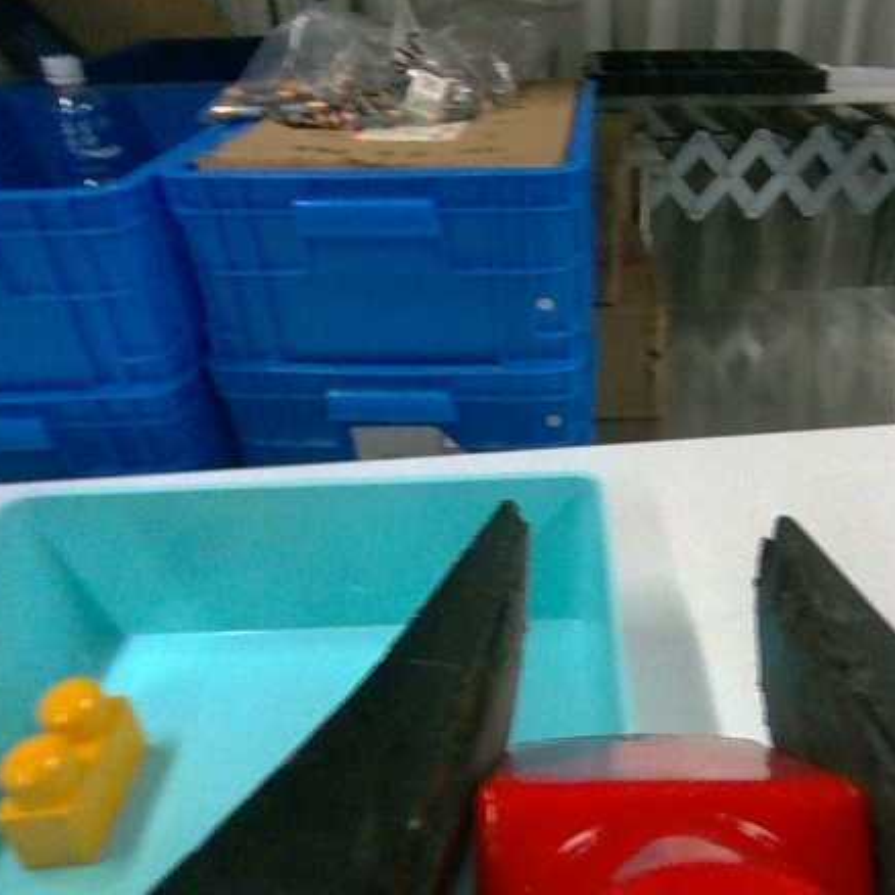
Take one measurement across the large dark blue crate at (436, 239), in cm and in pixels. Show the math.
Physical size ≈ 30.7 cm
Opposite edges: (197, 269), (590, 220)
Apparent size = sqrt((590 - 197)^2 + (269 - 220)^2) = 396 px
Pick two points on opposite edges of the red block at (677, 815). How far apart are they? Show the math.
Physical size ≈ 3.2 cm
Opposite edges: (477, 815), (867, 815)
Apparent size = 867 - 477 = 390 px
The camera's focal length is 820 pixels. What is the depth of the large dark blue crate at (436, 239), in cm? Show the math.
Distance = focal length * physical size / apparent size = 820 * 30.7 / 396 = 63.6 cm
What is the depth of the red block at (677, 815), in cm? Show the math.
Distance = focal length * physical size / apparent size = 820 * 3.2 / 390 = 6.7 cm
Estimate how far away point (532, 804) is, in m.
0.066
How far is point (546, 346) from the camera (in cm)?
66.0
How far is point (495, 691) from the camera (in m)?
0.075
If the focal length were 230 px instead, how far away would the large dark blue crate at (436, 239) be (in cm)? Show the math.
Distance = focal length * physical size / apparent size = 230 * 30.7 / 396 = 17.8 cm
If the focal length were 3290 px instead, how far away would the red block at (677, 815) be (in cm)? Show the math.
Distance = focal length * physical size / apparent size = 3290 * 3.2 / 390 = 27.0 cm
